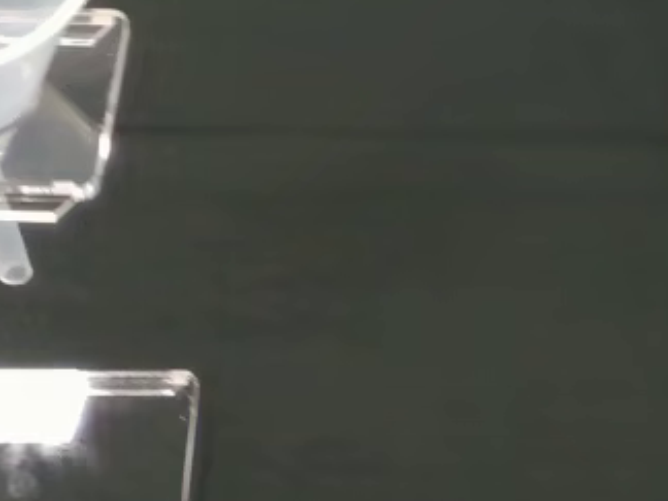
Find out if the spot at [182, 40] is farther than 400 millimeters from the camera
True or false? true
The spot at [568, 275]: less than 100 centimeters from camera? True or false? true
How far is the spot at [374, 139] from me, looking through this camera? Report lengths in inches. 24.4 inches
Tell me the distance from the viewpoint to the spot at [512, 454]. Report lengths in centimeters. 48.7 centimeters
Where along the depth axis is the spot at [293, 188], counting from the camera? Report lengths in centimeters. 59.6 centimeters
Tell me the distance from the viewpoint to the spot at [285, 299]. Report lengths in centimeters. 54.6 centimeters
